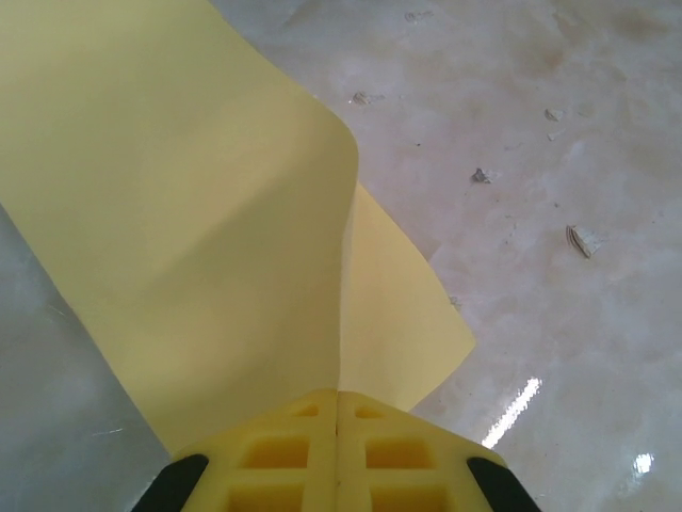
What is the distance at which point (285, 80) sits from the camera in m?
0.150

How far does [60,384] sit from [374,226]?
100 millimetres

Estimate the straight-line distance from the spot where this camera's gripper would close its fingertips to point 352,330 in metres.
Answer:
0.035

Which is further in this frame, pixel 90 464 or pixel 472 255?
pixel 472 255

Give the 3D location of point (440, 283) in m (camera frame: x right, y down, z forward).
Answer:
(0.035, 0.008, 0.138)

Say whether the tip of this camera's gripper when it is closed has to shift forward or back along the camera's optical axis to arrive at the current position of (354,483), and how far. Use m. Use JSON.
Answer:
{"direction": "back", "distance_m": 0.036}

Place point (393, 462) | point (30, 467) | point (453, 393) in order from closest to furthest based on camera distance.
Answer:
point (393, 462) → point (30, 467) → point (453, 393)

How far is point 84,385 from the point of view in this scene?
10.8 cm

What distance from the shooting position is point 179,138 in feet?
0.439

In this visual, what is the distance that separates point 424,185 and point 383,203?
18mm

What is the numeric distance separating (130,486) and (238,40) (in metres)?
0.145

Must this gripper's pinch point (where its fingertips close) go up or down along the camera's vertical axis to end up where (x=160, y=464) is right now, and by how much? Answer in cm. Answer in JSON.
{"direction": "down", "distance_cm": 1.8}

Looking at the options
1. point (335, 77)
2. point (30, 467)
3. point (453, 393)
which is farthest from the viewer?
point (335, 77)

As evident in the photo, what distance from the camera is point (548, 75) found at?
0.184 metres

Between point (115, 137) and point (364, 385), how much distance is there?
0.108 m

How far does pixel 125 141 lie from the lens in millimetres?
130

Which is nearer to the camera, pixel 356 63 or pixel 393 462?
pixel 393 462

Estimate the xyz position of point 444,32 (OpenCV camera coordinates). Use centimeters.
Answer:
(4.8, -9.8, 17.9)

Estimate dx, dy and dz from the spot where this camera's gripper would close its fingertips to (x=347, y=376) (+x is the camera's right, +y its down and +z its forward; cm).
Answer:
(0.3, -0.1, 2.7)

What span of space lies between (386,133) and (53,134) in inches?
4.28

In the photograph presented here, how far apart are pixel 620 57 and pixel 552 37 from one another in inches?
1.42

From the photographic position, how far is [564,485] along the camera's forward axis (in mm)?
124

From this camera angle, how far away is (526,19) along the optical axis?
0.194 m

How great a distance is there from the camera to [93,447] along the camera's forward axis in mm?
104

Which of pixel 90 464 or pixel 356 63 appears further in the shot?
pixel 356 63

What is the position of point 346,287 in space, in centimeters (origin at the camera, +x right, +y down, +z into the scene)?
(0.4, 0.9, 13.0)

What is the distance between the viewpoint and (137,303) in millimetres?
116
